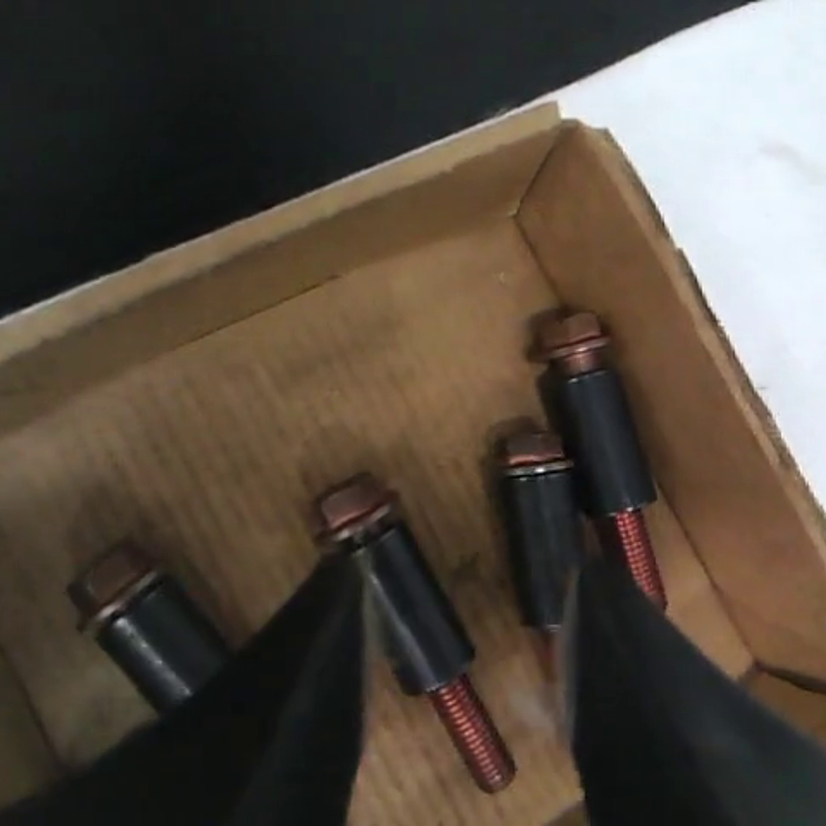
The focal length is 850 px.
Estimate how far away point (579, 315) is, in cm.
19.6
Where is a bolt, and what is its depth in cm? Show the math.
Pixel: (425, 641)
Edges: (343, 484), (500, 788)
Apparent span = √((500 - 343)² + (788 - 484)²) = 342 px
Real span ≈ 7.2 cm
Depth = focal length × real span / apparent span = 850 × 7.2 / 342 = 17.9 cm
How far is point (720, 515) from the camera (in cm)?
19.3
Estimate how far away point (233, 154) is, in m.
0.20
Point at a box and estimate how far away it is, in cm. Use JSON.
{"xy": [172, 405], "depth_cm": 18.2}
